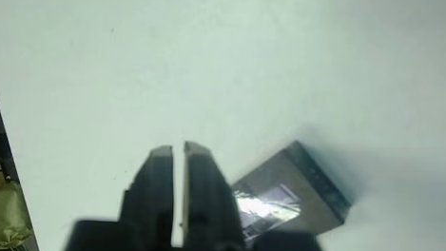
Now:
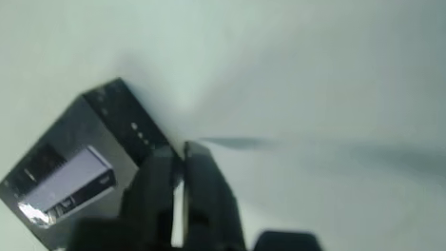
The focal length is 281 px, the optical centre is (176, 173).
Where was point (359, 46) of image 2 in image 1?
[439, 196]
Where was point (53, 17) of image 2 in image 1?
[235, 145]
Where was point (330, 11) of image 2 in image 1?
[422, 177]
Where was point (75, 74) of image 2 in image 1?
[239, 176]
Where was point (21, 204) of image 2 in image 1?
out of view
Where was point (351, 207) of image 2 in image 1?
out of view
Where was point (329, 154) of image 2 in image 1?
out of view
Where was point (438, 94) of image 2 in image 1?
out of view
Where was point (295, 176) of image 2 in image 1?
out of view
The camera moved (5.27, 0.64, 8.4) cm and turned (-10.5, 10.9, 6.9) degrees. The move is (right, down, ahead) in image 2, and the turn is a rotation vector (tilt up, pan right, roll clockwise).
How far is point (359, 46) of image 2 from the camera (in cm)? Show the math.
Same point in image 1: (439, 196)
Lens distortion: too large to triangulate
Depth by eye ≈ 8.2 cm
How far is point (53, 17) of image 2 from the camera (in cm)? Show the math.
Same point in image 1: (235, 145)
Lens distortion: small
Corrected for the turn = (235, 145) rotated by (10.5, -10.9, -6.9) degrees = (175, 89)
Shift in x = 175 − 53 = 122 px
Pixels from centre = 175 − 176 = -1 px
Depth = (focal length × move right − pixels from centre × move ahead) ÷ shift = (281 × 5.27 − (-1) × 8.4) ÷ 122 = (1480.87 − (-8.4)) ÷ 122 = 1489.27 ÷ 122 = 12.2 cm
